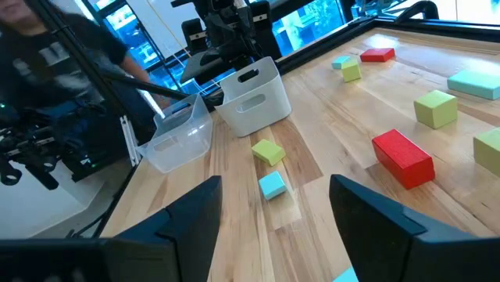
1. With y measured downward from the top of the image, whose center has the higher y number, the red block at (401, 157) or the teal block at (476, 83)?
The red block
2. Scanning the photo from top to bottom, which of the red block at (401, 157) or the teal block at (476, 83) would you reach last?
The red block
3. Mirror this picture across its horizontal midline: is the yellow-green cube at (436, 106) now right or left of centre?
Right
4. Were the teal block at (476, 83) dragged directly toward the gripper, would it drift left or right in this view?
Left
